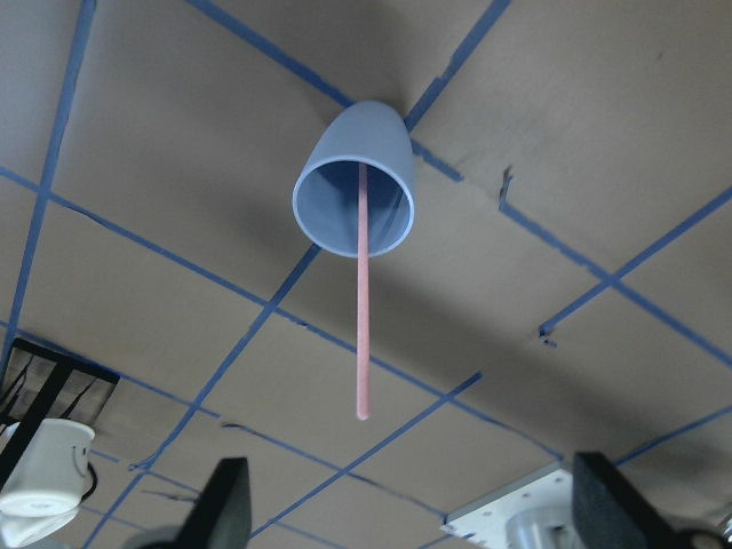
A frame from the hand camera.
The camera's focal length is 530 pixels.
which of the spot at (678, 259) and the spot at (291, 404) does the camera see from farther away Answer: That's the spot at (291, 404).
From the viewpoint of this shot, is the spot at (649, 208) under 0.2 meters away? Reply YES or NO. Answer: NO
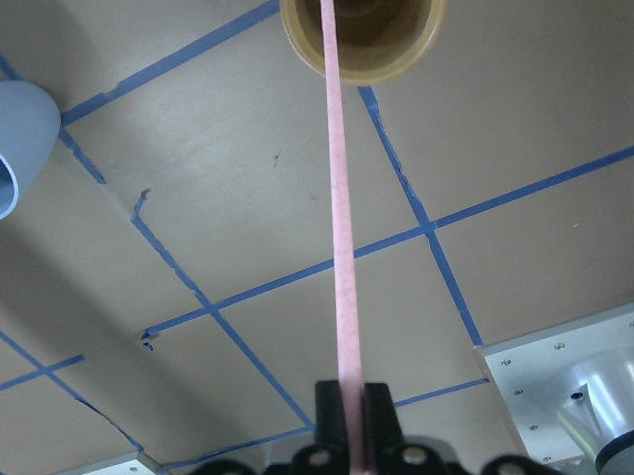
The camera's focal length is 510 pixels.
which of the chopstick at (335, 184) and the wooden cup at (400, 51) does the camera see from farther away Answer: That's the wooden cup.
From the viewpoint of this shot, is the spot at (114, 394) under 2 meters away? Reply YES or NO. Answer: YES
